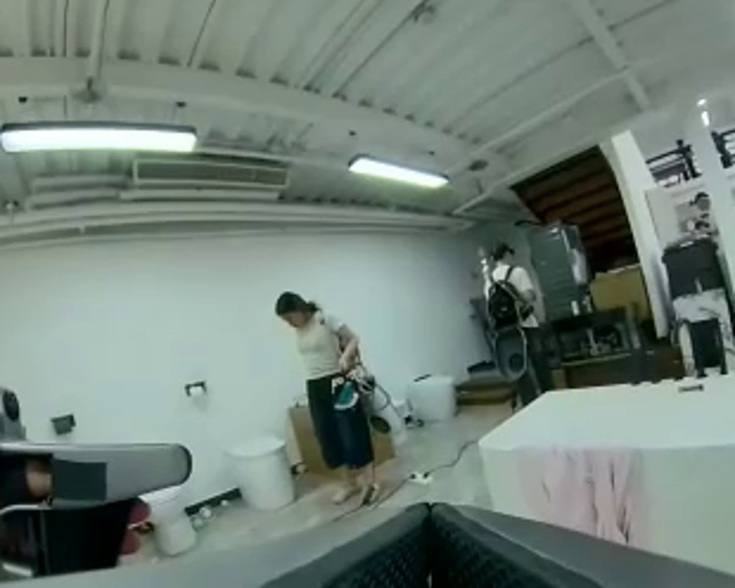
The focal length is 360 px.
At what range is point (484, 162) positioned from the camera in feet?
10.651

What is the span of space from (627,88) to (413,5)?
7.865 feet

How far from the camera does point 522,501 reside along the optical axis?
1.034 m

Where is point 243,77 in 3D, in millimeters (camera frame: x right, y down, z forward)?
(-830, -1386, 2141)

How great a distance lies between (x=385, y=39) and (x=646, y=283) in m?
3.305

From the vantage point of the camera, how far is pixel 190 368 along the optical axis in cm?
305.4

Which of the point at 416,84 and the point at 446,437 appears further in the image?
the point at 446,437

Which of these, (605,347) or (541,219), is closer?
(605,347)

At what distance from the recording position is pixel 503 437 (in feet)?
4.022

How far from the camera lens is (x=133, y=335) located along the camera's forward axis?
286.5 centimetres

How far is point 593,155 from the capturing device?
12.118ft

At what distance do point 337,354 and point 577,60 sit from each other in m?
2.961

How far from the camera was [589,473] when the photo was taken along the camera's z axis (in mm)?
848

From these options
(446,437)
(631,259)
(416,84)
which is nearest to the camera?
(416,84)

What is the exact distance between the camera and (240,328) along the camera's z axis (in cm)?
340.4

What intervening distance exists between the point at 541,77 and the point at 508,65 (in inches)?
15.21

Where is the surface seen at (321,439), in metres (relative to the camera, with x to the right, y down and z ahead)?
(-0.349, 1.015, 2.400)

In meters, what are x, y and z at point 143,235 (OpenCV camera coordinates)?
(-2.042, -0.550, 3.097)

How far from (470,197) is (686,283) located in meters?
2.968

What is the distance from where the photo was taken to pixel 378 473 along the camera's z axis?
106.64 inches

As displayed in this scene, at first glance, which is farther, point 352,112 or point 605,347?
point 605,347

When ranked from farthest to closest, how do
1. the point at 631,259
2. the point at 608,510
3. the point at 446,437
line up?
the point at 631,259
the point at 446,437
the point at 608,510

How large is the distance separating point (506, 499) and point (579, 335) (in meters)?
3.076
